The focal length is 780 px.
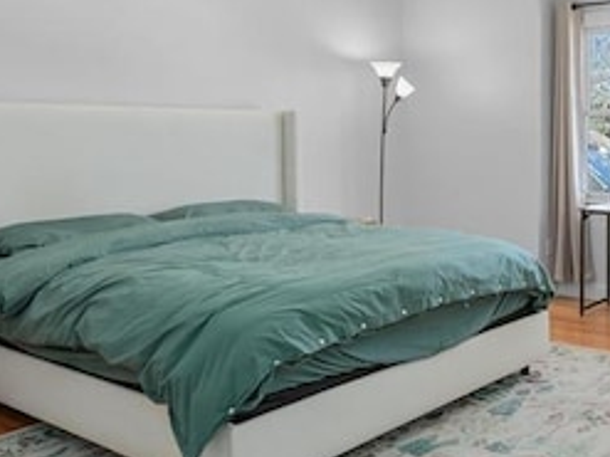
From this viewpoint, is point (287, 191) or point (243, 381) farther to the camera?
point (287, 191)

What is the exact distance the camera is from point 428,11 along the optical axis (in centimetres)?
622

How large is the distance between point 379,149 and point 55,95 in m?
2.68

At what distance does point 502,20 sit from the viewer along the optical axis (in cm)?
575

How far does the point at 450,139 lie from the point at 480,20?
0.97 meters

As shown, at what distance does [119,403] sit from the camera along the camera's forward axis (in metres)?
3.03

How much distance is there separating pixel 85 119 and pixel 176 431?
7.74 ft

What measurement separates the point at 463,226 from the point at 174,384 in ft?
13.0

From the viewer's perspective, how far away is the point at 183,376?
8.54ft

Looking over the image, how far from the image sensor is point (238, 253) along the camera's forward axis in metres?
3.74

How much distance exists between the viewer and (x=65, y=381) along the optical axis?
3.31 m

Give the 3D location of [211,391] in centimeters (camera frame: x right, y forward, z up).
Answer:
(-26, 253, -49)

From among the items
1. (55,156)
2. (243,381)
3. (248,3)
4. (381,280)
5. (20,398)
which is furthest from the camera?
(248,3)

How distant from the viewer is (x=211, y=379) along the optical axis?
8.36 ft

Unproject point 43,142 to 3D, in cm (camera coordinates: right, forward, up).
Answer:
(-129, 431, 46)

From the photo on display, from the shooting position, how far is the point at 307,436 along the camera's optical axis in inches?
110

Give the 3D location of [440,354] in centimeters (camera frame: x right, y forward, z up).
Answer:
(58, 328, -53)

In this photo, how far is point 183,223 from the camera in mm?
4139

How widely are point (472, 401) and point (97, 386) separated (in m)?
1.59

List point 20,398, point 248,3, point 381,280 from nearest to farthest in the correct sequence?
1. point 381,280
2. point 20,398
3. point 248,3

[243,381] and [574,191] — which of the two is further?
[574,191]

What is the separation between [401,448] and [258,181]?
2564 mm

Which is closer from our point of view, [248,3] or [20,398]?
[20,398]
